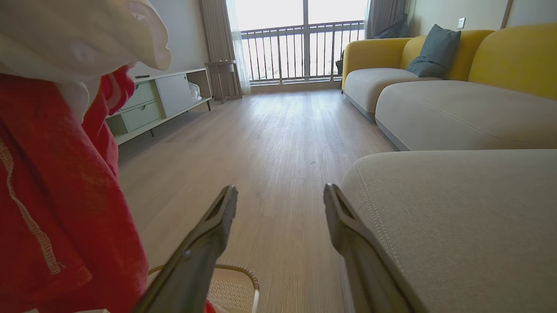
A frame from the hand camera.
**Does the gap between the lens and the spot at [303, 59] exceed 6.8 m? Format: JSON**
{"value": false}

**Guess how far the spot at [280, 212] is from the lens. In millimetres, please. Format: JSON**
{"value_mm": 885}

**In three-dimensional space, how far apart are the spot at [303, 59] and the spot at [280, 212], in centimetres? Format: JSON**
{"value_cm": 313}

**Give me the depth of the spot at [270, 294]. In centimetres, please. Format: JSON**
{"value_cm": 59}

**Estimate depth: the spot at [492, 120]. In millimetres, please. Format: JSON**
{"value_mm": 657}

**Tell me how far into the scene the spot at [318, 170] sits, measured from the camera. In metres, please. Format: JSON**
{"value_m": 1.17}

